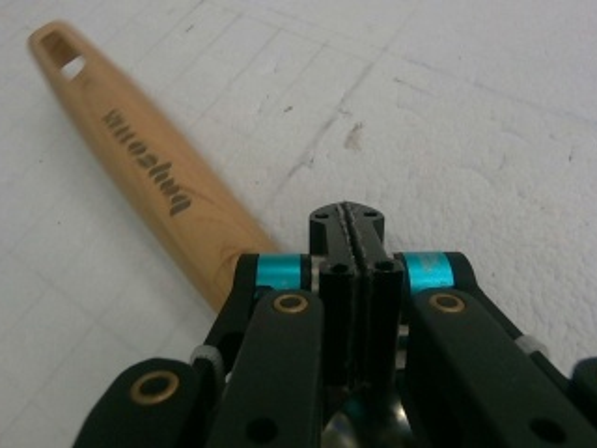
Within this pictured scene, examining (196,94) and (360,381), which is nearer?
(360,381)

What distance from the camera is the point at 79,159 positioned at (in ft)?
0.446

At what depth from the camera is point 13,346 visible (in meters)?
0.110

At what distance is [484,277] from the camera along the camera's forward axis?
10.8 cm

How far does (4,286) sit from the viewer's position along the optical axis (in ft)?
0.387

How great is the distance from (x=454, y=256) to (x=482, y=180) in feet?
0.163

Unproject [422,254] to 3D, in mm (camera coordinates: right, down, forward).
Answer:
(25, 6, 82)

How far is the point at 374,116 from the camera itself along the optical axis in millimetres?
134

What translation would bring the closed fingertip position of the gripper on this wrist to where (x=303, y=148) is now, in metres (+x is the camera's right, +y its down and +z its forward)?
(-0.008, -0.031, 0.018)

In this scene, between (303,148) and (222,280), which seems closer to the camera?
(222,280)

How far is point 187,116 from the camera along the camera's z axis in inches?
5.52

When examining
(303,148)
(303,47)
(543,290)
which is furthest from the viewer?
(303,47)

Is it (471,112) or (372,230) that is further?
(471,112)

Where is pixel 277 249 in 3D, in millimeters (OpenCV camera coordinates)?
(-5, 6, 98)

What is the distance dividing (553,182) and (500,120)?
0.026 m

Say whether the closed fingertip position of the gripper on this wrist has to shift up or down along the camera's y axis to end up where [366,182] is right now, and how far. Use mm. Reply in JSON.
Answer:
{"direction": "up", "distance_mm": 19}

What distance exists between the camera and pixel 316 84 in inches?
5.58

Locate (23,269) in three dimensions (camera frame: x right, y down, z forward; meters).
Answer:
(-0.082, 0.014, 0.120)

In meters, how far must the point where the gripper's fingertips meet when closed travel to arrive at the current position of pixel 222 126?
0.058

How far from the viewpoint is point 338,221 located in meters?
0.091

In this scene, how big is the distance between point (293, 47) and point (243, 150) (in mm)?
49

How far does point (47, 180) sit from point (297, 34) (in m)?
0.103

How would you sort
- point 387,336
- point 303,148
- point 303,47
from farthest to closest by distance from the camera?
point 303,47 → point 303,148 → point 387,336

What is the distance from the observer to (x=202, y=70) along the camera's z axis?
0.149 metres

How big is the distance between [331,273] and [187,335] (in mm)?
52

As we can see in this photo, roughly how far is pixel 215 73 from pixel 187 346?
97mm

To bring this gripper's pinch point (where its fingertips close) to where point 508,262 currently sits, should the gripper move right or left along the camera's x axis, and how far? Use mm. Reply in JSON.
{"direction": "right", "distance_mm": 47}
